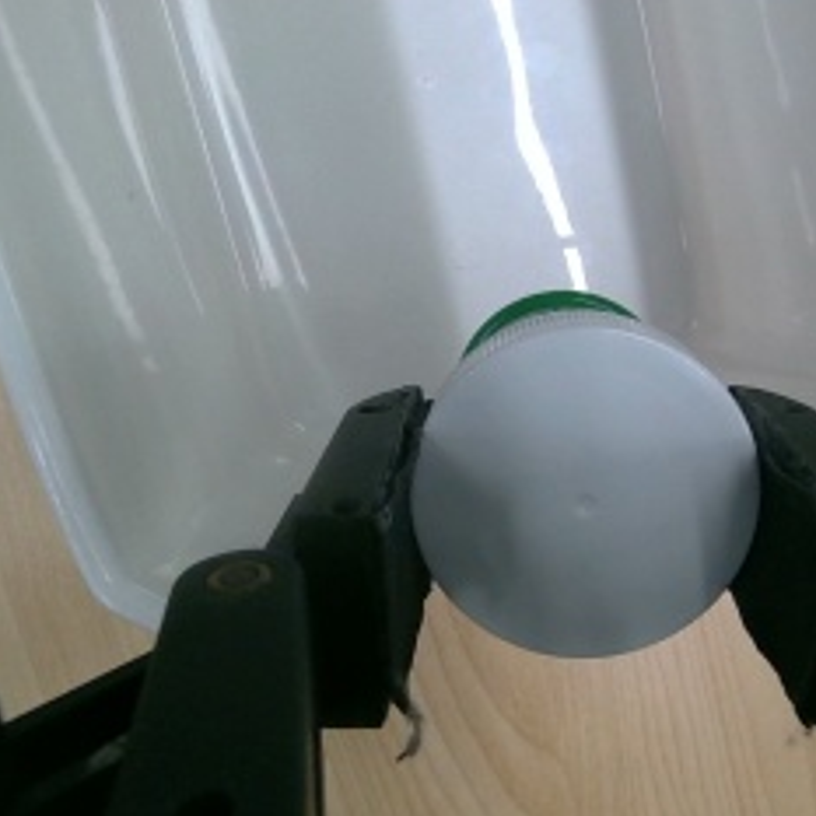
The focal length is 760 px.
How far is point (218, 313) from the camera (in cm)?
24.6
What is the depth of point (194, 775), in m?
0.049
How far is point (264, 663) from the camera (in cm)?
5.9
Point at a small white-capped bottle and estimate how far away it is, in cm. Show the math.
Location: (579, 513)
Opposite edges: (435, 398), (732, 577)
Span in the image = sqrt((732 - 435)^2 + (577 - 398)^2) = 347 px
Physical span ≈ 4.0 cm
Distance from the camera = focal length * physical span / span in the image = 760 * 4.0 / 347 = 8.8 cm
